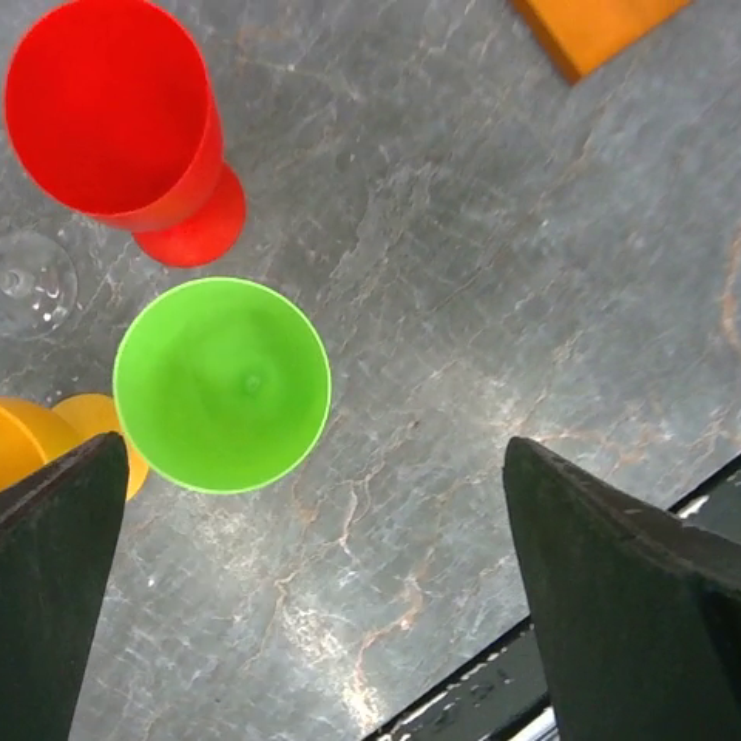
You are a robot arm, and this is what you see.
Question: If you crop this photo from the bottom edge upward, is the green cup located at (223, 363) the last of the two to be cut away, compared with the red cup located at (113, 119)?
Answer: no

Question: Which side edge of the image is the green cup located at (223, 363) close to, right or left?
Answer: left

